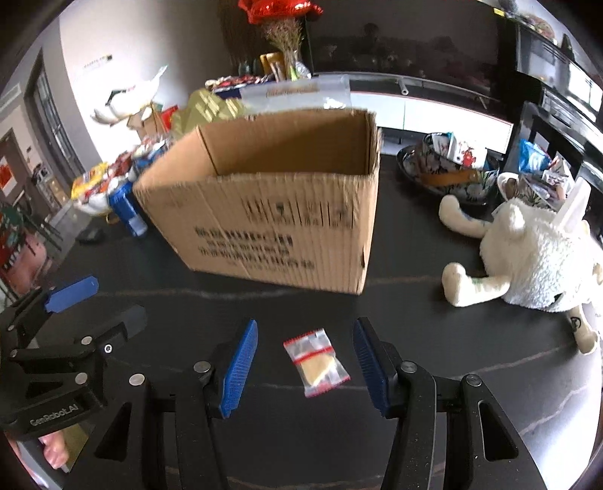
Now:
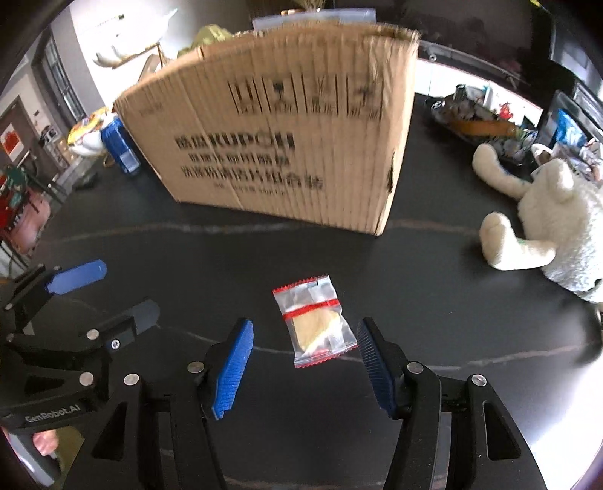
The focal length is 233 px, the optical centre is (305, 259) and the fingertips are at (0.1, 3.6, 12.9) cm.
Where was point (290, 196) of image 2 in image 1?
[289, 272]
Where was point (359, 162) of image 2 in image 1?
[339, 253]
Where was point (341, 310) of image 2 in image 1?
[335, 353]
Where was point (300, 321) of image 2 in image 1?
[306, 364]
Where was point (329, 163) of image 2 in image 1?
[319, 254]
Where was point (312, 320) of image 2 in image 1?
[315, 363]
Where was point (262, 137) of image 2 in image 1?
[268, 236]
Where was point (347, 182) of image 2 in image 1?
[332, 264]
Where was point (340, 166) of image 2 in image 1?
[326, 255]
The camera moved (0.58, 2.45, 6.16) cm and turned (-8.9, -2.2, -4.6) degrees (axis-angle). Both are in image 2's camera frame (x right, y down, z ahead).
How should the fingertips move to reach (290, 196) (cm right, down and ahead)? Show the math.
In image 1: (289, 272)
Lens distortion: small
Without the rotation = (289, 272) rotated by (8.9, 2.2, 4.6) degrees = (298, 235)
Disparity in y = 235 − 196 = 39 px
Pixels from centre = 235 − 259 = -24 px
Depth = (focal length × move down − pixels from centre × move ahead) ÷ disparity = (233 × 2.45 − (-24) × 6.16) ÷ 39 = (570.85 − (-147.84)) ÷ 39 = 718.69 ÷ 39 = 18.4 cm
Right of the camera = (x − centre x) × depth ÷ focal length = (290 − 305) × 18.4 ÷ 233 = -1.2 cm
Down from the camera = (y − centre y) × depth ÷ focal length = (196 − 259) × 18.4 ÷ 233 = -5.0 cm
From the fingertips = (right, down, depth) − fingertips = (-1.2, -5.0, 18.4) − (0.1, 3.6, 12.9) = (-1.3, -8.6, 5.5) cm
Between the fingers? no
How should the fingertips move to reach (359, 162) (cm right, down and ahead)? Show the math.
In image 1: (339, 253)
Lens distortion: too large to triangulate
Estimated depth ≈ 12.5 cm
Right of the camera ≈ 3.2 cm
Down from the camera ≈ -5.7 cm
From the fingertips = (right, down, depth) − fingertips = (3.2, -5.7, 12.5) − (0.1, 3.6, 12.9) = (3.1, -9.3, -0.4) cm
Between the fingers? no
